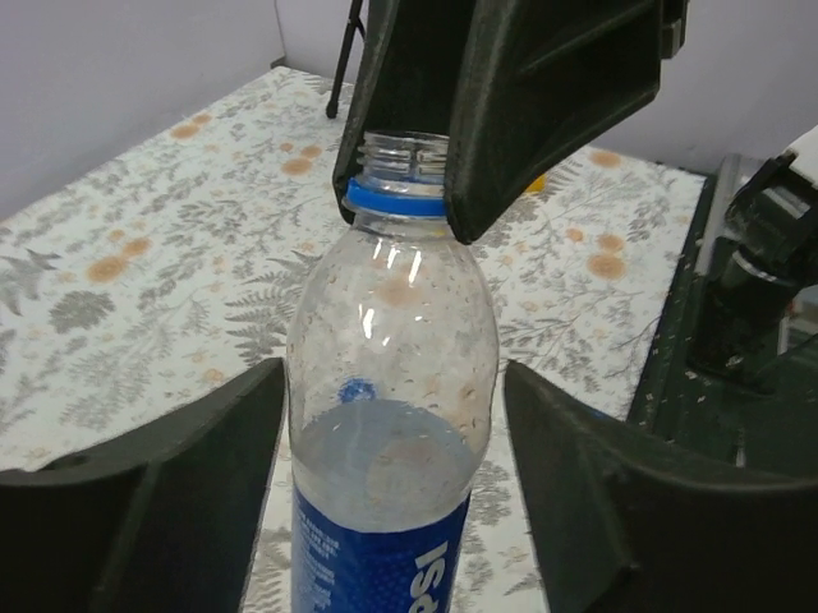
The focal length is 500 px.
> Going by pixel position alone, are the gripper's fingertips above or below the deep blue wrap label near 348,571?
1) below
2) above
2) above
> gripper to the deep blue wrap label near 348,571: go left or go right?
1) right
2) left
2) left
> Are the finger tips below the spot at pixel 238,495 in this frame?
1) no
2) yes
1) no
